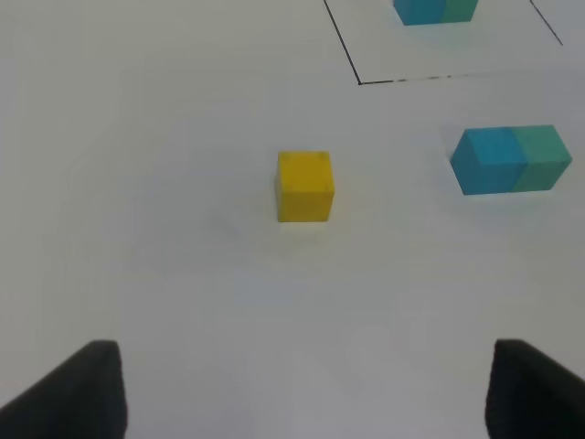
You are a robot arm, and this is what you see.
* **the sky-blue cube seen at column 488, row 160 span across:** 6.2 cm
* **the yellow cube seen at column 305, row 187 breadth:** 4.2 cm
